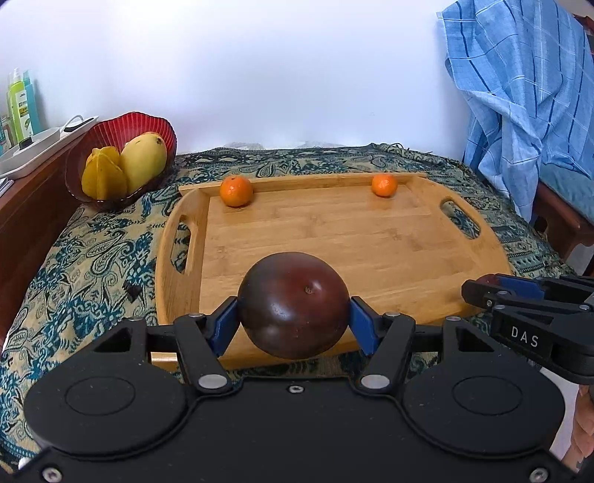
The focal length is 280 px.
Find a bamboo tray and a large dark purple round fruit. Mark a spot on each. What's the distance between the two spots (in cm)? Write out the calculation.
Bamboo tray: pixel (334, 242), depth ~ 29.8 cm
Large dark purple round fruit: pixel (293, 304), depth ~ 12.5 cm
Difference in the image plane ~ 4.9 cm
Depth difference = 29.8 - 12.5 = 17.3 cm
Straight-line distance = sqrt(difference in the image plane**2 + depth difference**2) = sqrt(4.9**2 + 17.3**2) = 18.0 cm
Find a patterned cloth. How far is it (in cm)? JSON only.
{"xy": [92, 260], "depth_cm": 27.2}
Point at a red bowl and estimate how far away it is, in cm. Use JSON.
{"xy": [111, 137], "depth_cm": 44.1}
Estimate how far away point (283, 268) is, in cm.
13.9
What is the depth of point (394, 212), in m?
0.348
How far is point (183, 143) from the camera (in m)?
0.606
